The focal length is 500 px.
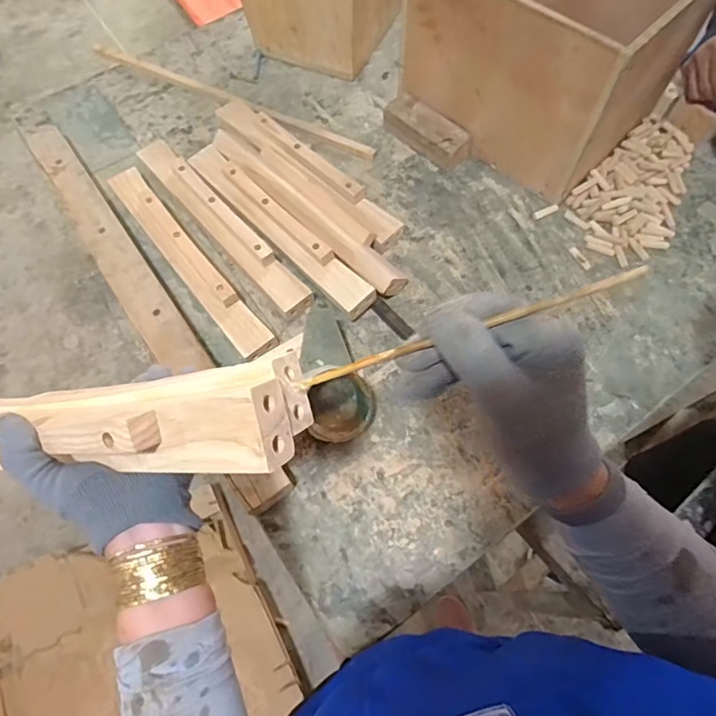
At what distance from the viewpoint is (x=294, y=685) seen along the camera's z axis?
1.086m

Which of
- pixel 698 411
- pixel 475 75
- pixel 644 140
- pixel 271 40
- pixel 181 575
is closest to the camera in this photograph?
pixel 181 575

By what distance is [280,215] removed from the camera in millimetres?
691

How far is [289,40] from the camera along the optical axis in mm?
864

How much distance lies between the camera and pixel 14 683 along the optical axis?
3.575 feet

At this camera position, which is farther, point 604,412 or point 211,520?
point 211,520

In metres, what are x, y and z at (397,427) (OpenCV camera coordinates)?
(0.048, 0.085, 0.613)

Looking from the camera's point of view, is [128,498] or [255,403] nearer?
[255,403]

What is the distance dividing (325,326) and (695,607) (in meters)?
0.434

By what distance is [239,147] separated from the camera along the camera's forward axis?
0.769m

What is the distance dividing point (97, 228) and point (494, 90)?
0.591 m

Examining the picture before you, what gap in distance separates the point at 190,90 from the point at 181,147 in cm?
13.7

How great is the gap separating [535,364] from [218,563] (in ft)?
3.685

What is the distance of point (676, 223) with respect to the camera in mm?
724

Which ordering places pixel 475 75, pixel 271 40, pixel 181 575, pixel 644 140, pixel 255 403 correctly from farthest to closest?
pixel 271 40, pixel 644 140, pixel 475 75, pixel 181 575, pixel 255 403

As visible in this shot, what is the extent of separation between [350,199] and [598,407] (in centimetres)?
43.5

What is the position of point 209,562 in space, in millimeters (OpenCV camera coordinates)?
(-349, 479, 1171)

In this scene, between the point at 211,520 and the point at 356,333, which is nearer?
the point at 356,333

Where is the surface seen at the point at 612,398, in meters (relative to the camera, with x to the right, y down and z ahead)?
(0.320, 0.050, 0.626)

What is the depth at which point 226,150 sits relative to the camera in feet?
2.520

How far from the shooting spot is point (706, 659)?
0.291 meters

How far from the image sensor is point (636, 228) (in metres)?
0.718

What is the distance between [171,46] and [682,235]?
0.951m
